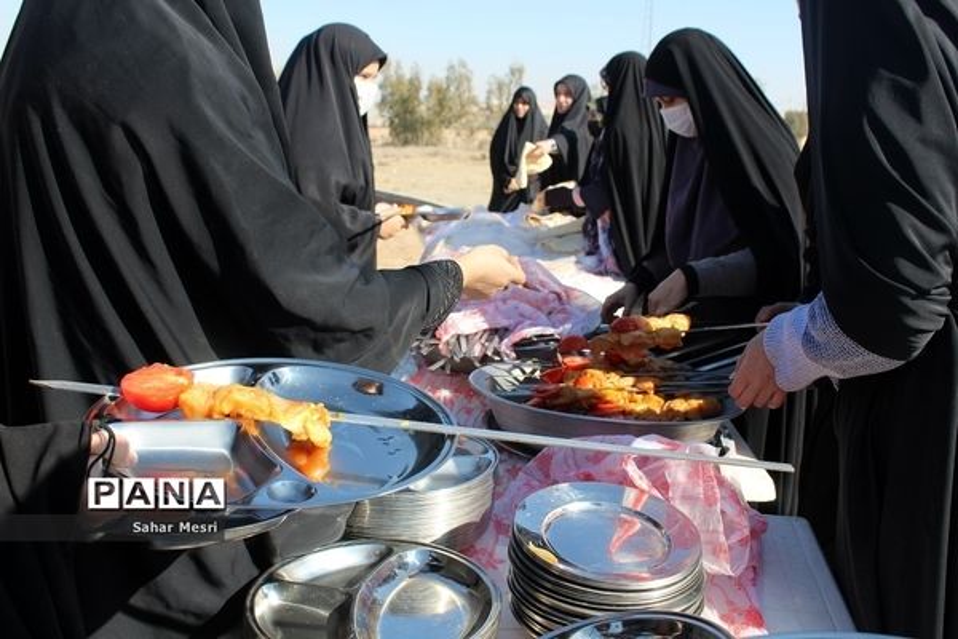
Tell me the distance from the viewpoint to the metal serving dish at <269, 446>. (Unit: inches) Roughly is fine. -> 42 inches from the camera.
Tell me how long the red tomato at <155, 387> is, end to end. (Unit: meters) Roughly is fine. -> About 0.06 meters.
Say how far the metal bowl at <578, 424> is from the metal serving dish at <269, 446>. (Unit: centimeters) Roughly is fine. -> 51 centimeters or so.
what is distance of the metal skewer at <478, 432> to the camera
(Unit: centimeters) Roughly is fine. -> The camera is 105 centimeters from the metal skewer at <478, 432>.
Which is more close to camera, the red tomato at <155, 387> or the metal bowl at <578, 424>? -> That would be the red tomato.
